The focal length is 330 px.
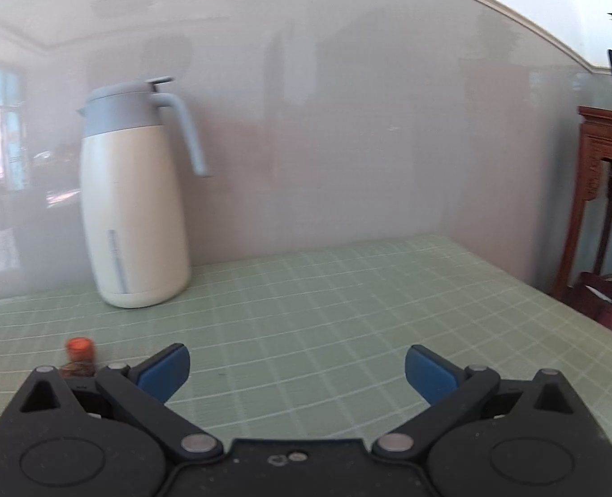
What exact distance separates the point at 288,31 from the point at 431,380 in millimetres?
503

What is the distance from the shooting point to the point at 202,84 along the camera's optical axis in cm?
41.8

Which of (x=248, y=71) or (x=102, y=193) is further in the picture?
(x=248, y=71)

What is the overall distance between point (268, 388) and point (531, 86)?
0.864 m

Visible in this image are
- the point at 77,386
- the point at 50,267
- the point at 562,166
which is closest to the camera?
the point at 77,386

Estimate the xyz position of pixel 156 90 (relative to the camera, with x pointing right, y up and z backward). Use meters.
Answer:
(-0.170, 0.184, -0.325)

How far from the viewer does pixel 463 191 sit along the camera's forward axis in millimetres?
621

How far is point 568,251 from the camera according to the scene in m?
0.625

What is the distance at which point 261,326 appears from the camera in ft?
1.072

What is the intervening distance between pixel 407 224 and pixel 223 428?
1.619 ft

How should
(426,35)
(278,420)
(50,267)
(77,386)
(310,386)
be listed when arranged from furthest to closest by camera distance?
1. (426,35)
2. (50,267)
3. (310,386)
4. (278,420)
5. (77,386)

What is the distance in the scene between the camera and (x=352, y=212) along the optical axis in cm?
55.3

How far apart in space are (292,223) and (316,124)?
0.526 ft

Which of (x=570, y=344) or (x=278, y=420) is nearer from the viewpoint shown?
(x=278, y=420)

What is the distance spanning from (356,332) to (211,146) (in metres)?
0.321

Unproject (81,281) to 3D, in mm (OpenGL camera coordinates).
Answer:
(-342, -45, -425)

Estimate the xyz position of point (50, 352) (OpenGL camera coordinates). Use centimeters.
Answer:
(-26.9, -10.5, -26.2)

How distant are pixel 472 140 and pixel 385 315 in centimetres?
46.2

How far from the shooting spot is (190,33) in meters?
0.386

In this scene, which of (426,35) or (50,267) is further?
(426,35)

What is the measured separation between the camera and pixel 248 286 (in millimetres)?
408

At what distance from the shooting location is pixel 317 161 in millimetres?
508

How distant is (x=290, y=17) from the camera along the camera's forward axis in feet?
1.385
